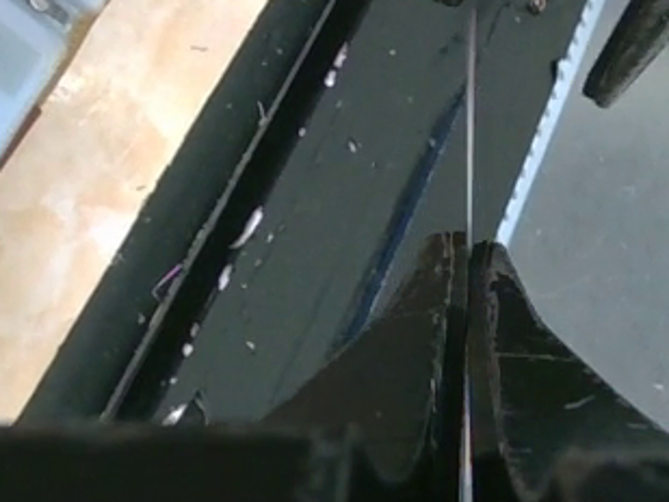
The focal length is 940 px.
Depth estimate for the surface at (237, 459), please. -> Relative to the camera, the surface at (237, 459) sits at a depth of 3.4 centimeters.
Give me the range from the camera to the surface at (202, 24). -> The estimated depth of the surface at (202, 24) from the camera is 28.0 centimeters.
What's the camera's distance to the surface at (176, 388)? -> The distance from the camera to the surface at (176, 388) is 29.1 centimeters.
